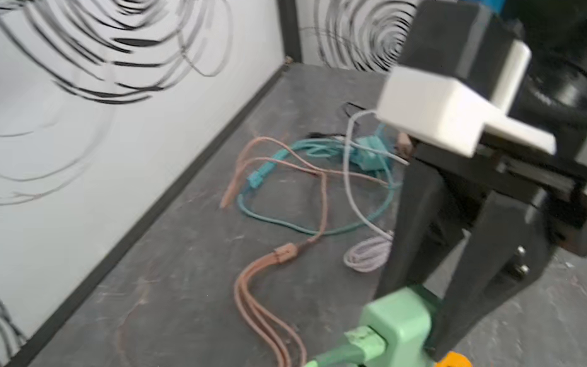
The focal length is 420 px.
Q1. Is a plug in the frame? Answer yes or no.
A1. yes

